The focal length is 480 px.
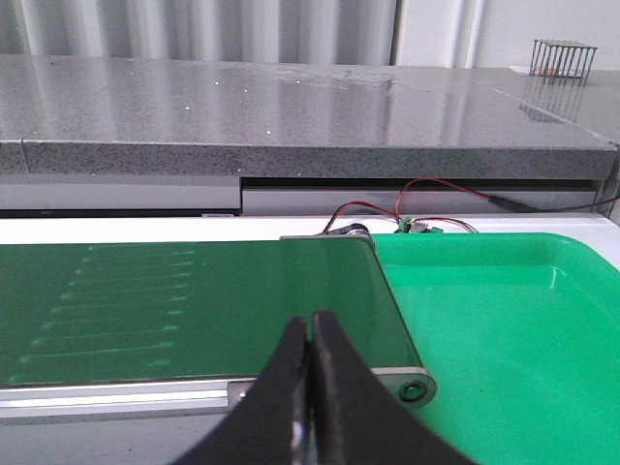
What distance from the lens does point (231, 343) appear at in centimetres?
28.3

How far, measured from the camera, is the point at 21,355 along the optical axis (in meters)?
0.269

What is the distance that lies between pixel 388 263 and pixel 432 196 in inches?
6.26

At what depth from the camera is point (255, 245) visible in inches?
15.11

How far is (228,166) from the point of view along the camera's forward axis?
0.539 m

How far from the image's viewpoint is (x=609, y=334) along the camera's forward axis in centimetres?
40.4

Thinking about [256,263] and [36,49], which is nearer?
[256,263]

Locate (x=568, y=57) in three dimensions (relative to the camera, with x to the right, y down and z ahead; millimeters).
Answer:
(564, -353, 1039)

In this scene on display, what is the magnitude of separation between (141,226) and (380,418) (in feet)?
1.701

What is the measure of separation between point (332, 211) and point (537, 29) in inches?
32.03

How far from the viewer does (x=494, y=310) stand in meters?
0.429

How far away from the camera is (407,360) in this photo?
274 millimetres

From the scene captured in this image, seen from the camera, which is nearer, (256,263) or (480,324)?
(256,263)

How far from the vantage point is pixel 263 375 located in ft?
0.279

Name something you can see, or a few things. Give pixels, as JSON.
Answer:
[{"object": "small wire cage", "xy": [562, 58]}]

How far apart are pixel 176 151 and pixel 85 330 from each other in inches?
10.94

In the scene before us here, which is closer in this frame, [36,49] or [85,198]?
[85,198]

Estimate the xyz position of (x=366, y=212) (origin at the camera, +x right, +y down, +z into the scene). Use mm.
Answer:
(75, -11, 595)
